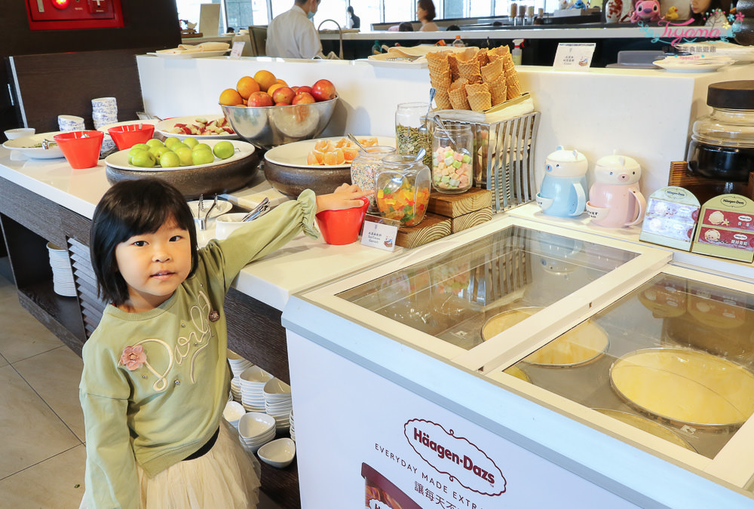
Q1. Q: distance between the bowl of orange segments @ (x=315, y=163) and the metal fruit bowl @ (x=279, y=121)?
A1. 35 cm.

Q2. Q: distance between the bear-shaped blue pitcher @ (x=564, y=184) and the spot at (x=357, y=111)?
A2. 85 cm.

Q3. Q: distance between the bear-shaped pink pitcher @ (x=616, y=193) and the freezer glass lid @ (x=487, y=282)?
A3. 40 cm.

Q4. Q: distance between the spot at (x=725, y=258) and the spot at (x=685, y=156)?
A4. 28 cm.

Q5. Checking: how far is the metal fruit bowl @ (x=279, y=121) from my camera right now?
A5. 268 cm.

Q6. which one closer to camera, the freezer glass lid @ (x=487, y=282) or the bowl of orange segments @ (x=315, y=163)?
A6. The freezer glass lid.

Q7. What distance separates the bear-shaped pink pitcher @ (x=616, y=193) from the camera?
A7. 210 cm.

